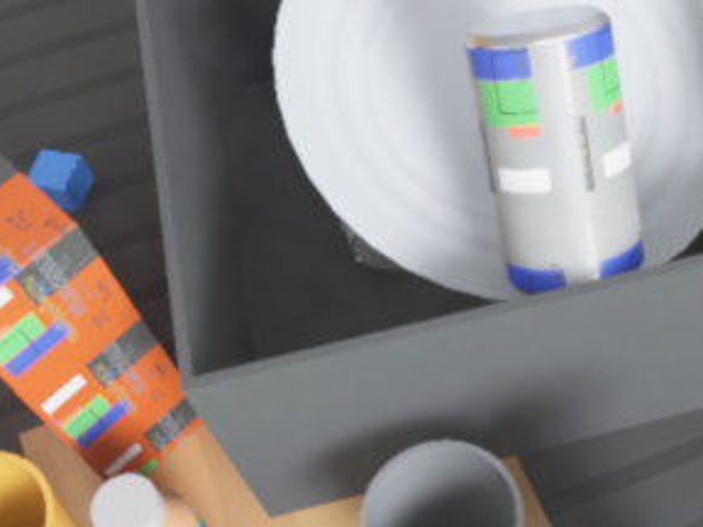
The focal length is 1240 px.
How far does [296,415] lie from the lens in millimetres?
581

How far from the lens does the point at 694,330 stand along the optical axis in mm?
583

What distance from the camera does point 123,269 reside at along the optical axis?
780 millimetres

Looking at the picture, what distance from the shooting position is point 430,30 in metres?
0.643

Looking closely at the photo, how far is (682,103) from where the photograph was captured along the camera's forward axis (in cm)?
64.0

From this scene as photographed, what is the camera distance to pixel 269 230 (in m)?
0.773

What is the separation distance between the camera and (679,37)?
0.649 meters

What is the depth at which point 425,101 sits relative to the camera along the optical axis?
63.1cm

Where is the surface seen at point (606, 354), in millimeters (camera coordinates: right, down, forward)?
(123, 44, 588)
